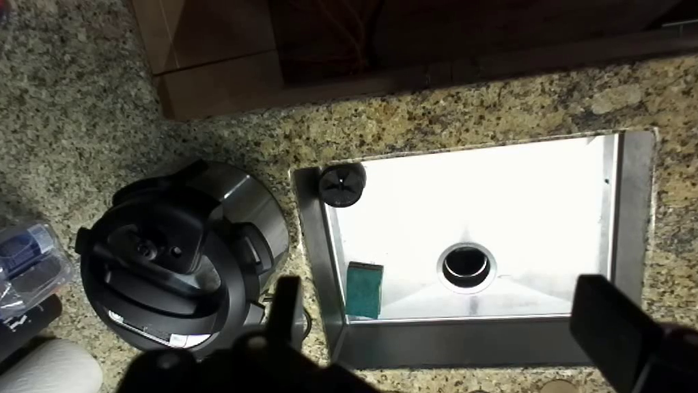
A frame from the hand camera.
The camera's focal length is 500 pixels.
Input: How far is the black-lidded steel cooker at 180,266 from the green sponge at 365,290?
Options: 19 in | 11 in
Output: 19 in
Input: Give me the longest visible dimension of the green sponge at 365,290.
Options: 4 in | 9 in | 2 in | 1 in
Output: 4 in
Input: How wide do my fingers need to spread to hold the green sponge at 365,290?
Options: 3 in | 6 in
Output: 3 in
Input: I want to know how far the black-lidded steel cooker at 180,266 is from the camera.
Options: 12 in | 92 in | 23 in | 46 in
Output: 23 in
Input: Which of the green sponge at 365,290 and the rectangular stainless-steel sink at 635,204 is the camera farther from?
Options: the green sponge | the rectangular stainless-steel sink
Output: the green sponge
